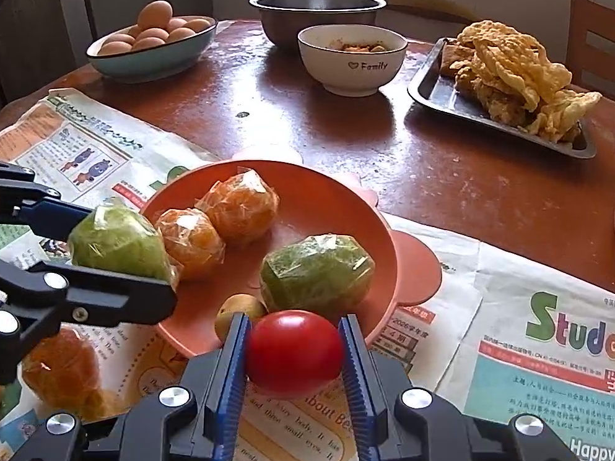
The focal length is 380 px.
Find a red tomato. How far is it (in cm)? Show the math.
Position in the image: (293, 346)
Edge pixels: (295, 310), (295, 395)
Size in pixels = 395 − 310 = 85 px
Real size ≈ 2.5 cm
Distance = focal length × real size ÷ size in pixels = 380 × 2.5 ÷ 85 = 11.2 cm
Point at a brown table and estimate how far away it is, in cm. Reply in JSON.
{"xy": [453, 177], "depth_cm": 27.7}
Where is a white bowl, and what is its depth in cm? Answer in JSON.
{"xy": [352, 61], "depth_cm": 32.2}
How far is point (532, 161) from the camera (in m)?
0.29
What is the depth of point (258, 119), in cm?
34.5
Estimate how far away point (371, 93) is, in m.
0.37
